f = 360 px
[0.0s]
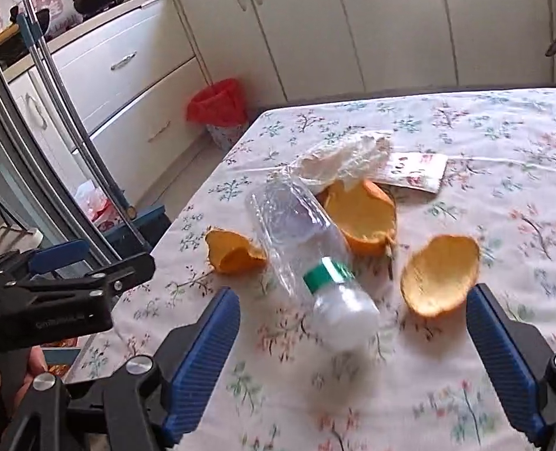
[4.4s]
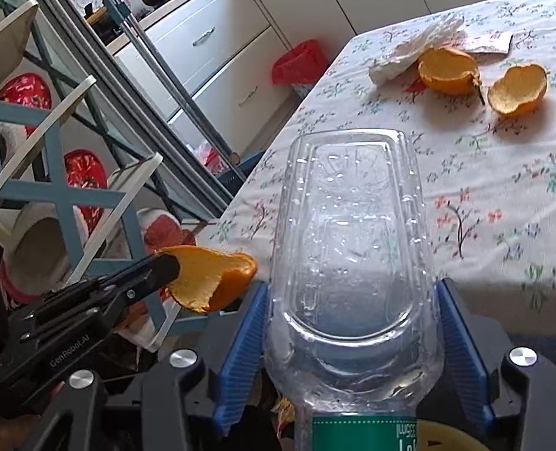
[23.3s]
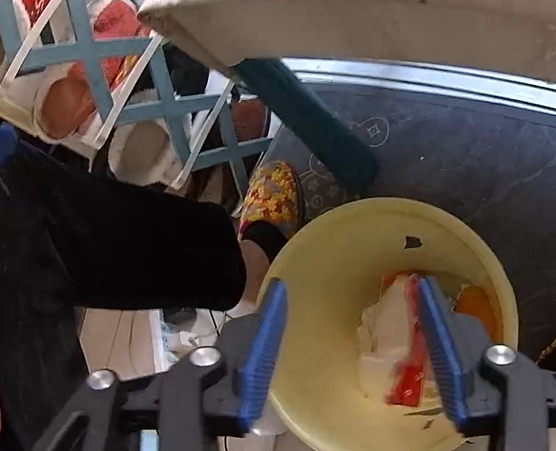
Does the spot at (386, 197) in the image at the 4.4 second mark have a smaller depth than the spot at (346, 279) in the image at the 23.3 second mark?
yes
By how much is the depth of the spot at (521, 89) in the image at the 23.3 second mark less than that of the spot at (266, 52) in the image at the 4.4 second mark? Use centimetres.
112.6 centimetres
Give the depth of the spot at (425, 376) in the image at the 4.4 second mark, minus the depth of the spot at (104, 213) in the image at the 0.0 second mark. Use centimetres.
-86.7 centimetres
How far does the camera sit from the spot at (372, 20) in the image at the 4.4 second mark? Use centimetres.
about 133.6 centimetres
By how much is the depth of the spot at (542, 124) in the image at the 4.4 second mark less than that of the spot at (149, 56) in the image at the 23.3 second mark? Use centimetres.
23.4 centimetres
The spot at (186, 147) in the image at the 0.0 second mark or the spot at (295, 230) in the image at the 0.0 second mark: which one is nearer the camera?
the spot at (295, 230) in the image at the 0.0 second mark
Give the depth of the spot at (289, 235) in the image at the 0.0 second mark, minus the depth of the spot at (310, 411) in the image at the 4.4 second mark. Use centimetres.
16.1 centimetres
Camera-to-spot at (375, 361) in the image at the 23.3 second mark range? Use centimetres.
about 39.8 centimetres
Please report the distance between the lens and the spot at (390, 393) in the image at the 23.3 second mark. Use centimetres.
about 37.2 centimetres
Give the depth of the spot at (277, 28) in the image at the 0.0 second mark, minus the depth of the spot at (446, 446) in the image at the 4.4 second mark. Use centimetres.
94.1 centimetres
